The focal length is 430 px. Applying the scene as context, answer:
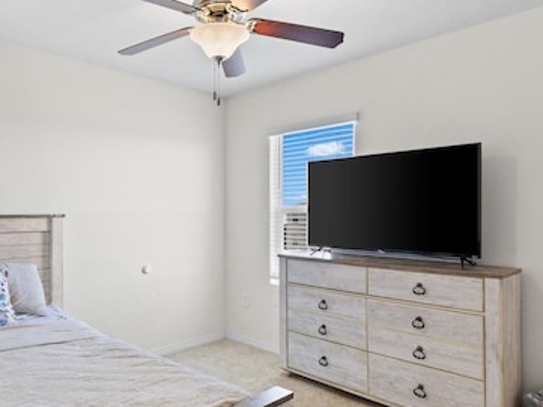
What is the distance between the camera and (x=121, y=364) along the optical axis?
1.77 metres

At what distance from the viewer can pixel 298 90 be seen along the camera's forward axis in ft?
12.9

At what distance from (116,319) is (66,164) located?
1.36m

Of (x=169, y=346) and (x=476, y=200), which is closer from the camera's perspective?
(x=476, y=200)

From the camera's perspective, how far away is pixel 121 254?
352 cm

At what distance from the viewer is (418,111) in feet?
11.0

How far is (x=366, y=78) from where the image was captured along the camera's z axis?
11.7 feet

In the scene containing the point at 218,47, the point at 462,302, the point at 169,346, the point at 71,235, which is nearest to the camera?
the point at 218,47

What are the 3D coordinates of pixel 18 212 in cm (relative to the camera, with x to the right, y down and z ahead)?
(-184, 6, 287)

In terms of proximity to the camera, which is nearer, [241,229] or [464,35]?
[464,35]

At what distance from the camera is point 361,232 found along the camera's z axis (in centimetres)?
328

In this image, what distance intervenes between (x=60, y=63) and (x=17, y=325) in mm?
2021

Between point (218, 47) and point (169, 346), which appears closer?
point (218, 47)

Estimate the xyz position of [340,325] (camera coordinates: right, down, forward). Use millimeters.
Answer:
(455, 859, 3164)

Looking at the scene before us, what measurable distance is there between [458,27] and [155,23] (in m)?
1.95

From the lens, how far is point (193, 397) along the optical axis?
1.50 metres

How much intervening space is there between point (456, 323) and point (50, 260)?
2709mm

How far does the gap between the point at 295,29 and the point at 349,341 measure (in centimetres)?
208

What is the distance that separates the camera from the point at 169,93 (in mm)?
3944

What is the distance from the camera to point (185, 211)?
4.06 m

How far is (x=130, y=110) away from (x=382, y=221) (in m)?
2.22

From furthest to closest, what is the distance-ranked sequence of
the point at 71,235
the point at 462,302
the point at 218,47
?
the point at 71,235 > the point at 462,302 > the point at 218,47

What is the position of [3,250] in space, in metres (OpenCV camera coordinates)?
(-1.88, 0.33, 2.74)
